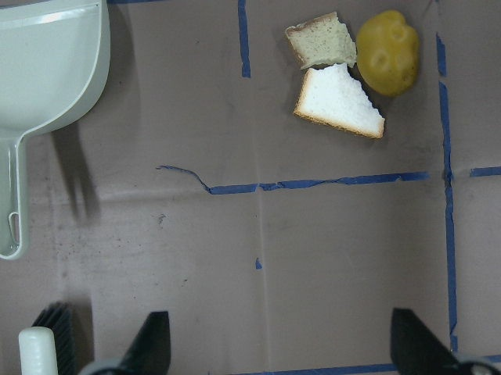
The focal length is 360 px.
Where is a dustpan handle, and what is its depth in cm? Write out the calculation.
Pixel: (12, 151)
Endpoints: (14, 138), (14, 258)
Apparent size = 258 - 138 = 120 px
Physical size: about 12.5 cm
Depth = focal length * physical size / apparent size = 360 * 12.5 / 120 = 37.5 cm
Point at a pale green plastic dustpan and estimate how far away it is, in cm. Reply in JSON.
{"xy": [55, 41], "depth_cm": 43.5}
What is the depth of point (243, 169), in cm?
44.5
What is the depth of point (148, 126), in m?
0.443
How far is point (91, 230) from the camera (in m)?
0.450
